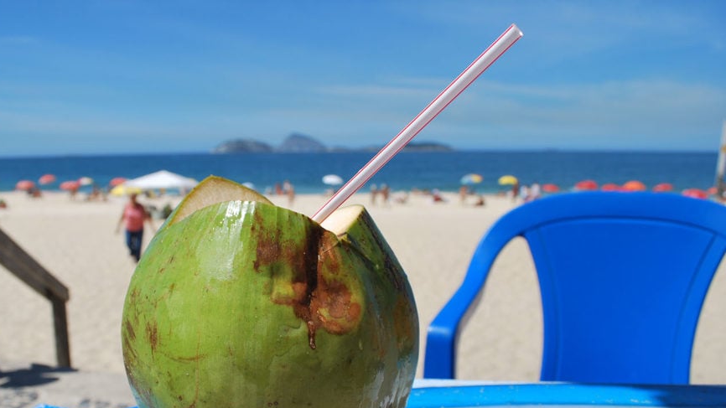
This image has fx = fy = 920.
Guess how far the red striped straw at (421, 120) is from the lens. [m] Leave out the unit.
0.555

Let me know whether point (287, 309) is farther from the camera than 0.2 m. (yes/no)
yes

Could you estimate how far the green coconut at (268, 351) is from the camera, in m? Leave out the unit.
0.534

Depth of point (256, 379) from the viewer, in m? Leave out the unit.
0.537

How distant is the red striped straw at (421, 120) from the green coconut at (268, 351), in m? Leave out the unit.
0.168

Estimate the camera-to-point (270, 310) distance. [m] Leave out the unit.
0.535

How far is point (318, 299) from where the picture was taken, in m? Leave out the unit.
0.541

